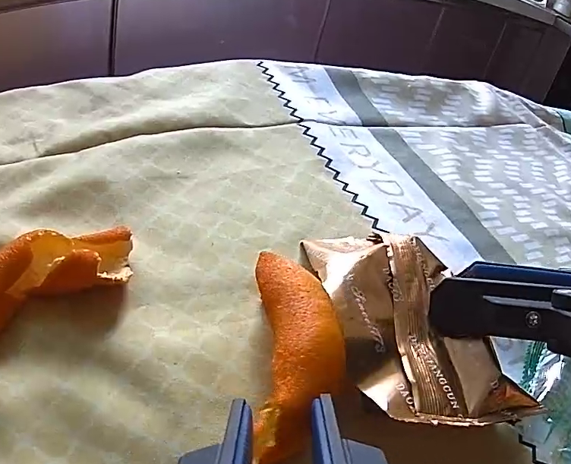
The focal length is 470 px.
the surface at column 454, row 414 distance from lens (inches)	5.3
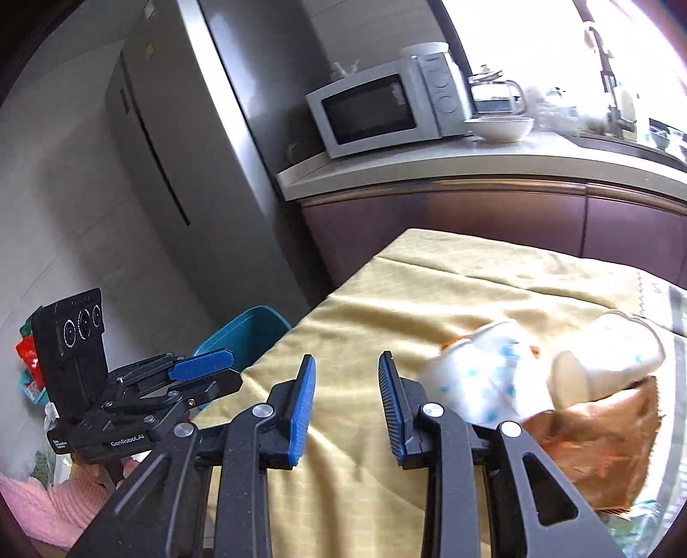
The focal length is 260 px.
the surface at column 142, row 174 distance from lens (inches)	33.6
